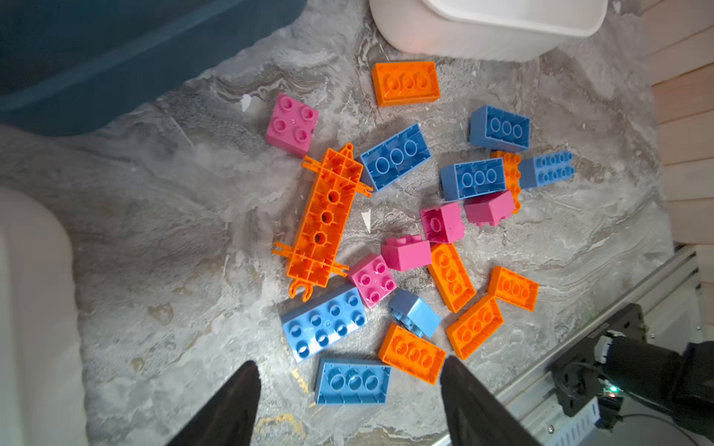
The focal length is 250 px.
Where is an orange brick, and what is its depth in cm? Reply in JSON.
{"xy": [406, 83], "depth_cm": 23.3}
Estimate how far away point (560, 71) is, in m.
0.324
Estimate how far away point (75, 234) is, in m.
0.158
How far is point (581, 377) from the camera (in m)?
0.318
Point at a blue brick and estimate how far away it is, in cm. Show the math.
Position in the image: (395, 156)
Edges: (384, 141), (403, 175)
Size in pixels = √((403 − 384)² + (175 − 141)²) = 39 px
True size ≈ 3.3 cm
Depth = focal length × true size / size in pixels = 250 × 3.3 / 39 = 21.2 cm
